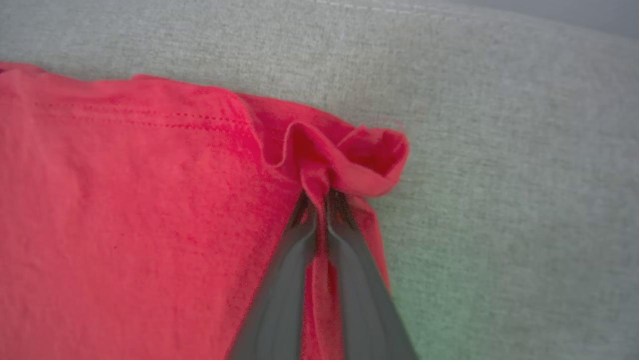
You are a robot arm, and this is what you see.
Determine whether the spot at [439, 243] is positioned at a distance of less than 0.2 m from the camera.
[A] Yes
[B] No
A
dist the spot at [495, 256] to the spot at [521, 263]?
0.011 m
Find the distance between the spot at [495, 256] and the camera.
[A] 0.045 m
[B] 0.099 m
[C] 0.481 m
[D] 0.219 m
B
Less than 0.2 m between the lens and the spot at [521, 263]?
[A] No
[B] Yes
B
